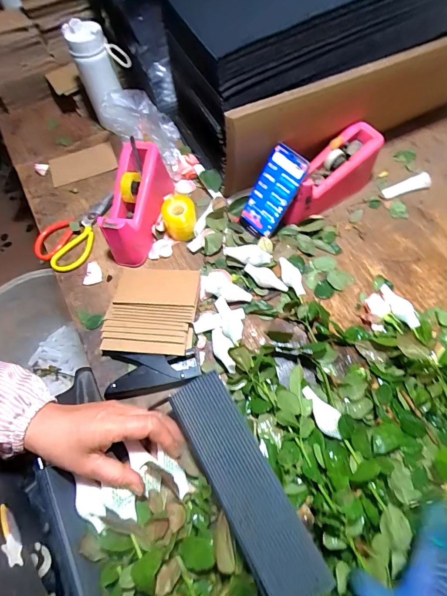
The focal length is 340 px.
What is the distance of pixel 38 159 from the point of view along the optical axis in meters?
0.794

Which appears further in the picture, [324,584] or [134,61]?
[134,61]

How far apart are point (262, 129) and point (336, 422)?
465 millimetres

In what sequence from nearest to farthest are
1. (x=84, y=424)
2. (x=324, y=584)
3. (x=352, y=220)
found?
(x=324, y=584), (x=84, y=424), (x=352, y=220)

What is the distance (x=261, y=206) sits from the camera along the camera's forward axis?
0.631 meters

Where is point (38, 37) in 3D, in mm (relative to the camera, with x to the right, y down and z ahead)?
(-434, -614, 803)

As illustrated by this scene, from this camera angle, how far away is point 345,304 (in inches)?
23.40

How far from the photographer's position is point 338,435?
478mm

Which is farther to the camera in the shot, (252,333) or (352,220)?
(352,220)

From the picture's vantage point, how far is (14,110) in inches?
32.71

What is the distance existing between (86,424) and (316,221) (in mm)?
512

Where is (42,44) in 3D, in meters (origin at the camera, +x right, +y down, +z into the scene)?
(-0.428, -0.599, 0.806)

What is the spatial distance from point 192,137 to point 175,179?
0.151m

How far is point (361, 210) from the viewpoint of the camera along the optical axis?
672mm

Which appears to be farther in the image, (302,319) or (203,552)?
(302,319)

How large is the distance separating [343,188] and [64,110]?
716 millimetres

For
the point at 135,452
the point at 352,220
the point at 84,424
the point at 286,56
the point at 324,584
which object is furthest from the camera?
the point at 352,220

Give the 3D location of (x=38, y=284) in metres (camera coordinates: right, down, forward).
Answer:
(-0.631, -0.045, 1.166)

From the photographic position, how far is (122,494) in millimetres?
368

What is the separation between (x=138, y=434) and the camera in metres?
0.351

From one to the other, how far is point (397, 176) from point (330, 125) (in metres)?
0.211

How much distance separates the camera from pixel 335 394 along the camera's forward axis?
53.0 centimetres

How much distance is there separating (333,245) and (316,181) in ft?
0.404
